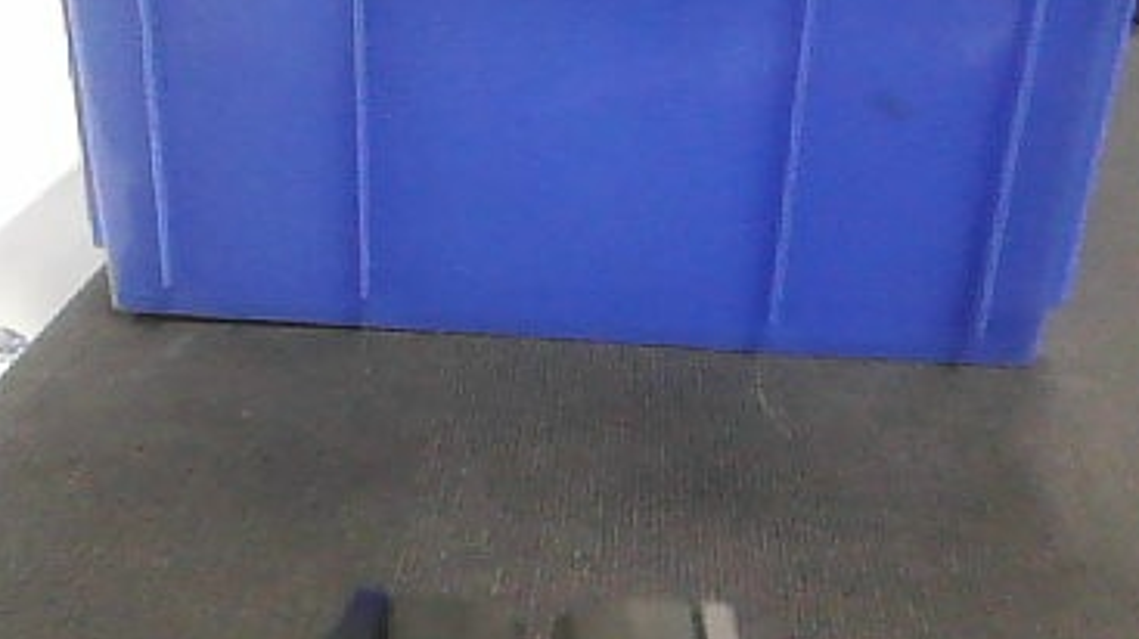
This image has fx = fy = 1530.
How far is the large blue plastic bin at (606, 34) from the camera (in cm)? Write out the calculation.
Physical size ≈ 32.7 cm
Opposite edges: (63, 2), (1122, 66)
Apparent size = √((1122 - 63)² + (66 - 2)²) = 1061 px
Depth = focal length · physical size / apparent size = 1530 · 32.7 / 1061 = 47.2 cm
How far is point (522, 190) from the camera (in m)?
0.49
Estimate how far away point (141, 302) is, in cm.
52.3
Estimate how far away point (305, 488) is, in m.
0.42
